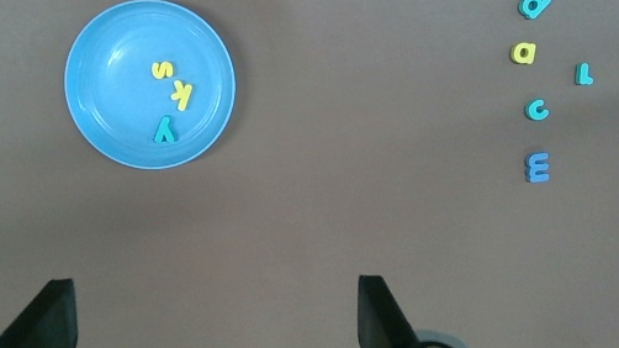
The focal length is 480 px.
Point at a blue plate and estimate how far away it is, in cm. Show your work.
Location: (120, 84)
Edge pixels: (65, 84), (234, 84)
Size in pixels = 234 - 65 = 169 px
Real size ≈ 19.6 cm
Distance from the camera = focal length * real size / size in pixels = 480 * 19.6 / 169 = 55.7 cm
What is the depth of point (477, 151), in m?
0.589
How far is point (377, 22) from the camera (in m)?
0.565
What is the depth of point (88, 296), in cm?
62.2
